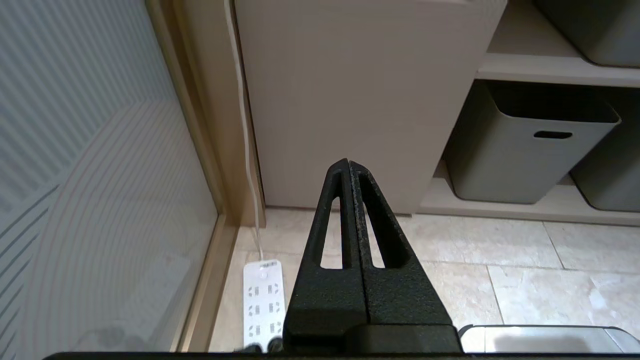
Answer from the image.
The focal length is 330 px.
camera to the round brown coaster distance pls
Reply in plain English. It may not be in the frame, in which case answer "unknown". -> unknown
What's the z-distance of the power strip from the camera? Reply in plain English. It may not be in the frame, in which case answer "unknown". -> 27.7 inches.
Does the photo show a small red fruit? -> no
